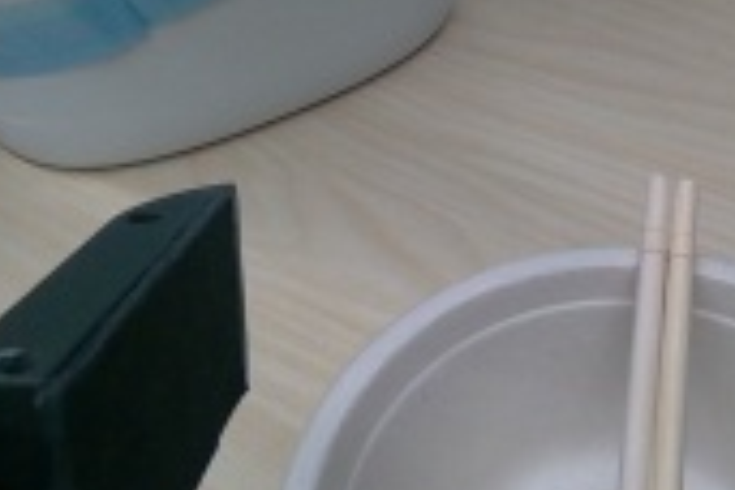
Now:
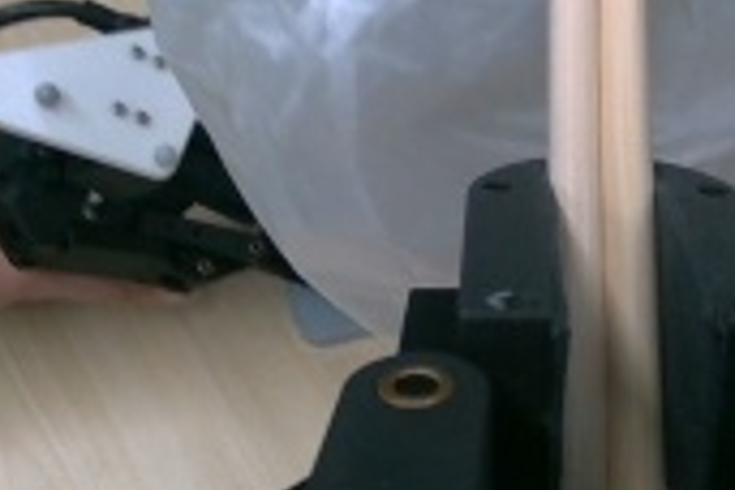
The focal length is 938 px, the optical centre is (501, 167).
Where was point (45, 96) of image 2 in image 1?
out of view
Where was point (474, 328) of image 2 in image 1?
on the gripper
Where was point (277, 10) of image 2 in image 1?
out of view
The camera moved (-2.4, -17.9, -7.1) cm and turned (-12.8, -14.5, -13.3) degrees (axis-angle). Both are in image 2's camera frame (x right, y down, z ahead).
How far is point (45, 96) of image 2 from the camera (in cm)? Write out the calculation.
Match in image 1: out of view, so can't triangulate
Depth ≈ 26.1 cm
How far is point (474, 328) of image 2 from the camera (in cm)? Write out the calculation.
Match in image 1: it moves with the camera, so can't triangulate
Depth ≈ 7.7 cm
